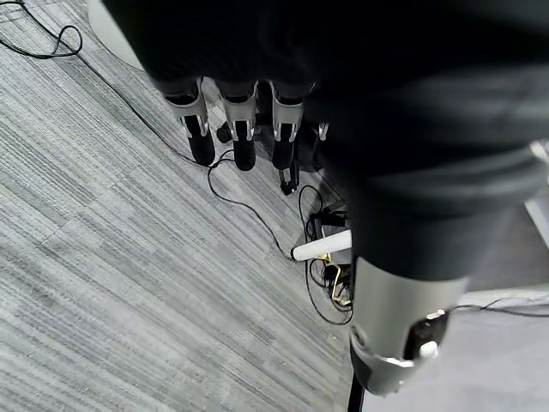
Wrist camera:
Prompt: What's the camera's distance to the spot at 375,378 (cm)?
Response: The spot at 375,378 sits about 10 cm away.

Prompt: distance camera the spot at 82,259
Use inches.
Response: It's roughly 21 in from the lens.

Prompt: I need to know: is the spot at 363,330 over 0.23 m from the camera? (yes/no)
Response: no

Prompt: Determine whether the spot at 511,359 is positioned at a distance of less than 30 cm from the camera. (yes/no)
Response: no

